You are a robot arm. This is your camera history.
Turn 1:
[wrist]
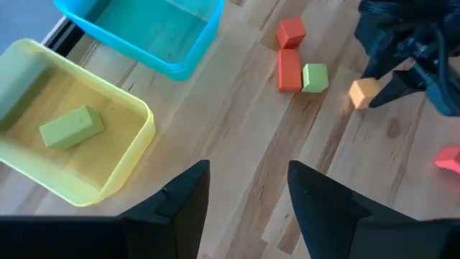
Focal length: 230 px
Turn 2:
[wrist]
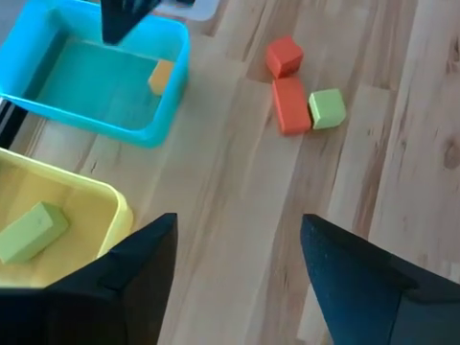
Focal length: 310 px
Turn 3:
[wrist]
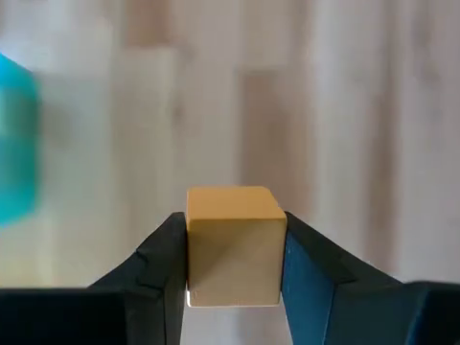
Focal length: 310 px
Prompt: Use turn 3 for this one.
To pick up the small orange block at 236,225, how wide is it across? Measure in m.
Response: 0.028 meters wide.

